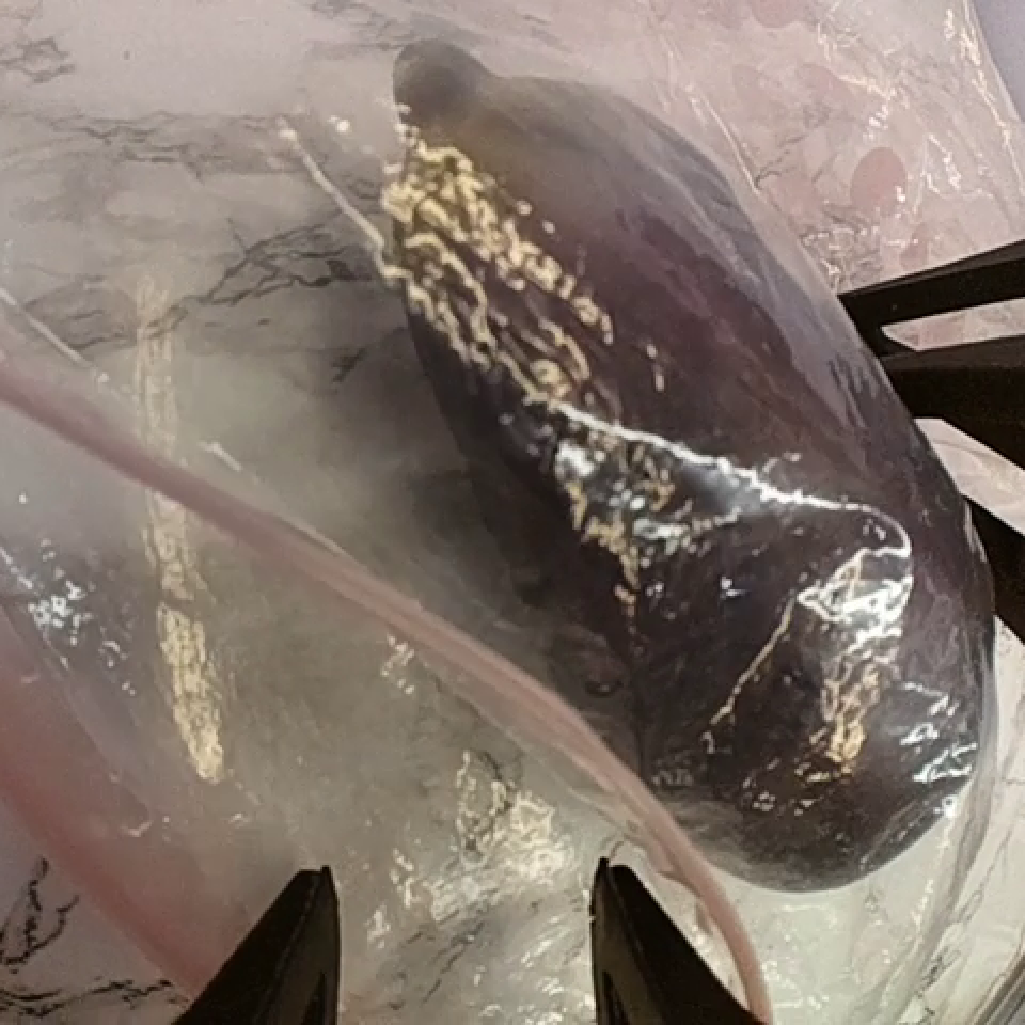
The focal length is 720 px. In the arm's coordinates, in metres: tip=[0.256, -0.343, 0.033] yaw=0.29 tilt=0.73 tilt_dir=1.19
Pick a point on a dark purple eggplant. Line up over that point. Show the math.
Dark purple eggplant: pixel (707, 481)
Where the gripper would land: (396, 857)
Offset right in the picture ≈ 0.029 m
Offset up in the picture ≈ 0.059 m
Picture right, in the arm's axes = (cos(yaw), sin(yaw)) = (cos(0.29), sin(0.29)) = (0.958, 0.286)
Picture up, in the arm's axes = (-sin(yaw), cos(yaw)) = (-0.286, 0.958)
Move = offset right × picture right + offset up × picture up = 0.029 × (0.958, 0.286) + 0.059 × (-0.286, 0.958) = (0.011, 0.065) m
New position = tip + move = (0.256, -0.343) + (0.011, 0.065) = (0.267, -0.278) m
Distance to move = √(0.011² + 0.065²) = 0.066 m
Lined up already (within 0.02 m)? 0.066 ≥ 0.02, so no
